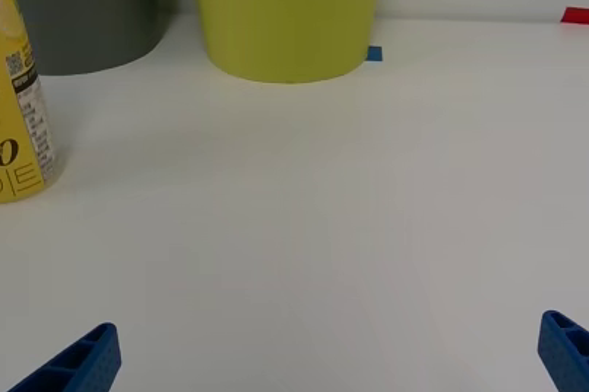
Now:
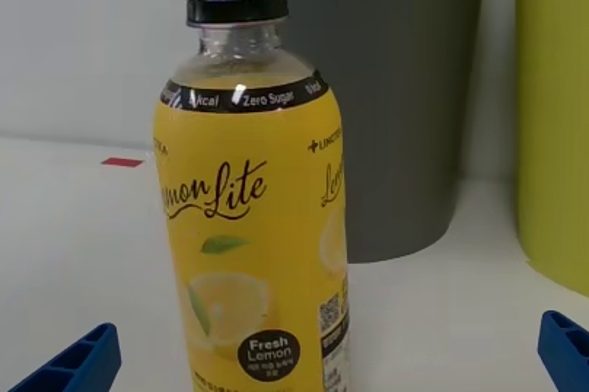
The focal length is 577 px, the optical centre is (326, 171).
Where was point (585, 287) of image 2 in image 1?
[240, 73]
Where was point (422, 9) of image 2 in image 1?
out of view
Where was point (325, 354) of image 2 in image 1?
[18, 91]
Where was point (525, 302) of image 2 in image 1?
[199, 86]
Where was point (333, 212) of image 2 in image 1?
out of view
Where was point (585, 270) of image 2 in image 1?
[238, 60]
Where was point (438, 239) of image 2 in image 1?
[145, 55]
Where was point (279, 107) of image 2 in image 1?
out of view
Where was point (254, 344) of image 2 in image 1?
out of view
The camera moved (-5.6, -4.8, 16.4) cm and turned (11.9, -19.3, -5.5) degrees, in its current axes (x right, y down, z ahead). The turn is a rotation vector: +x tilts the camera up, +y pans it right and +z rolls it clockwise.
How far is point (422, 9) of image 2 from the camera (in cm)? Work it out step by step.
Match in image 1: out of view, so can't triangulate
Estimated depth ≈ 32.4 cm
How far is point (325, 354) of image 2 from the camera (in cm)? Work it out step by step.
Match in image 1: (18, 91)
Lens distortion: small
Without the rotation = (18, 91) rotated by (-11.9, 19.3, 5.5) degrees = (241, 197)
Parallax in y = 197 - 354 = -157 px
Pixels from centre = 197 - 171 = 26 px
Depth = (focal length * move down - pixels from centre * move ahead) / parallax = (577 * (-4.8) - 26 * 16.4) / (-157) = (-2769.6 - 426.4) / (-157) = -3196 / (-157) = 20.4 cm
